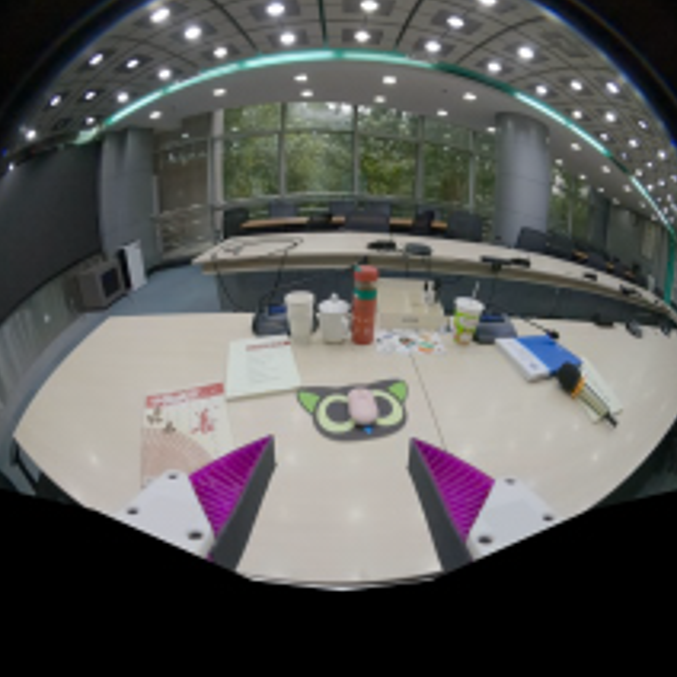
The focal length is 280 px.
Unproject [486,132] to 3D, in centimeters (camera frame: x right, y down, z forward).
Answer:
(305.4, -426.6, 390.2)

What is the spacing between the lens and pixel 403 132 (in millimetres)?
4252

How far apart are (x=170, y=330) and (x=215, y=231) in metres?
4.636

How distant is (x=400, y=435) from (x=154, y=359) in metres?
0.725

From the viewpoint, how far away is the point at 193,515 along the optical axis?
0.232 feet

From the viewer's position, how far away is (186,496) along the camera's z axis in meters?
0.081

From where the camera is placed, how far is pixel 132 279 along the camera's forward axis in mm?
3420

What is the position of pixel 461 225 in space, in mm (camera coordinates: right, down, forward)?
(1497, -1386, 2982)

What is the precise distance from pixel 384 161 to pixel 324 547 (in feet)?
18.787

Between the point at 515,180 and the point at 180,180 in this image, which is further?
the point at 180,180

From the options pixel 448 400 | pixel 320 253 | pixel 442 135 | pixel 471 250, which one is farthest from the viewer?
pixel 442 135

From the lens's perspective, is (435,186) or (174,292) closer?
(174,292)

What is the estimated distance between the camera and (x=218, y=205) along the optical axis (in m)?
4.467

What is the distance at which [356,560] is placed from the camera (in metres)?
0.301

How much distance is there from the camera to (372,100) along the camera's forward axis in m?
3.520

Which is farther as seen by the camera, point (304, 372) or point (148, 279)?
point (148, 279)

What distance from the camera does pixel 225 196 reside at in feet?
14.977

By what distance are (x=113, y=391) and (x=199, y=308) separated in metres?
2.458

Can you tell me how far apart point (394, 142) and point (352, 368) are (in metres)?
5.440

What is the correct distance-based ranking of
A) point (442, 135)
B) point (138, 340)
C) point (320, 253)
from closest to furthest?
point (138, 340) < point (320, 253) < point (442, 135)

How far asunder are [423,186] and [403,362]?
536.3cm

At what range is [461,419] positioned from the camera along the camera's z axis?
545 millimetres

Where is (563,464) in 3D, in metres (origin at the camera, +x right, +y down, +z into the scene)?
(0.477, 0.269, 0.392)
